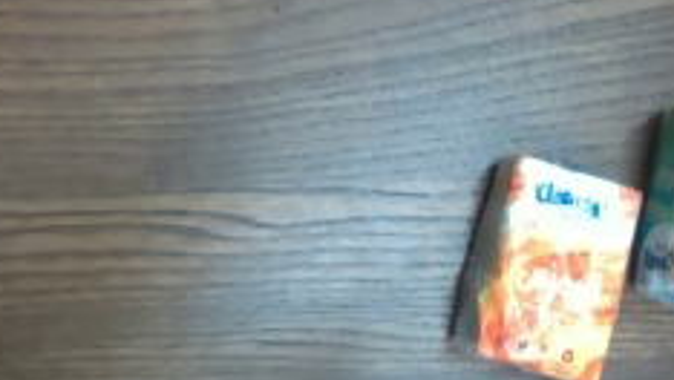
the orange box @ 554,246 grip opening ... 2 in
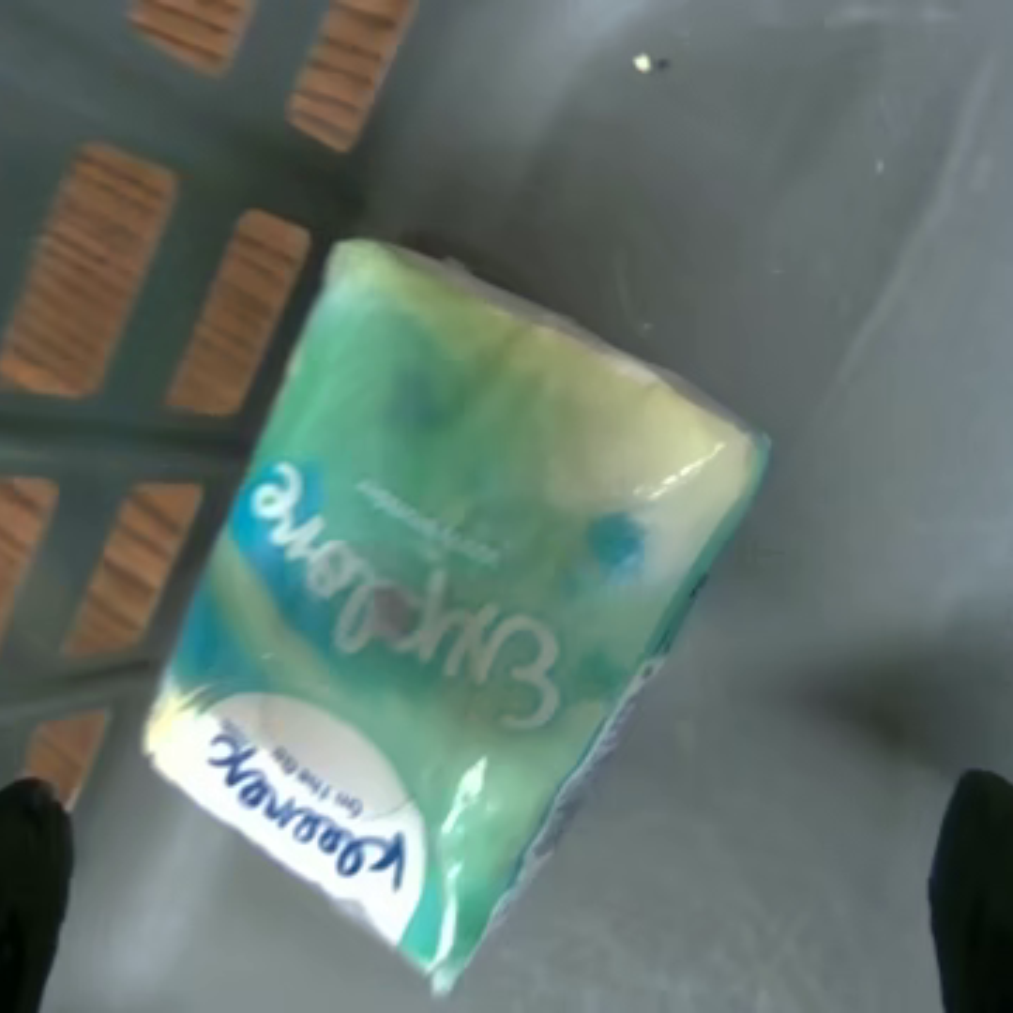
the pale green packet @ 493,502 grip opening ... 2 in
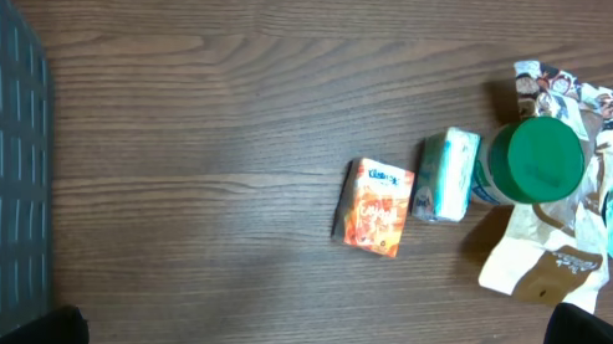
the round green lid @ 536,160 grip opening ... 3 in
